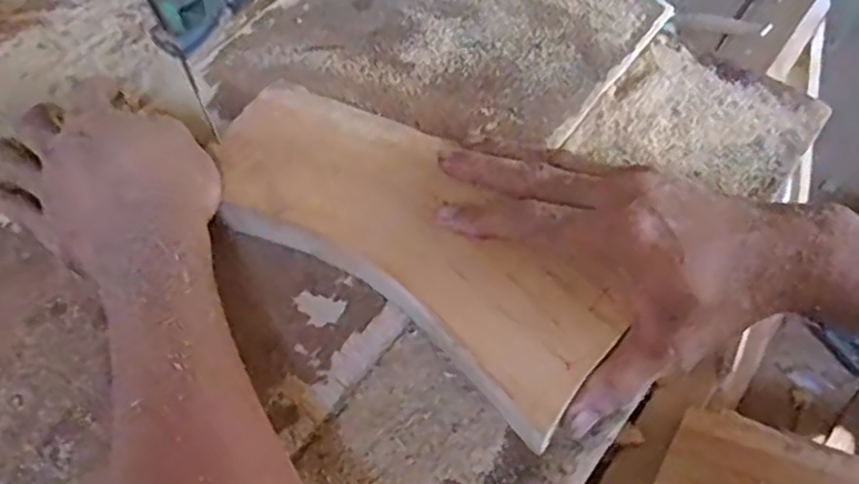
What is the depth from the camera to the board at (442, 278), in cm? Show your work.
Edges: (241, 113), (591, 369)
Real span across the line of sight ~ 23.5 cm
Span in pixels = sqrt((591 - 241)**2 + (369 - 113)**2) = 434 px
Focal length ~ 700 px
Distance from the camera = focal length * real span / span in pixels = 700 * 23.5 / 434 = 37.9 cm
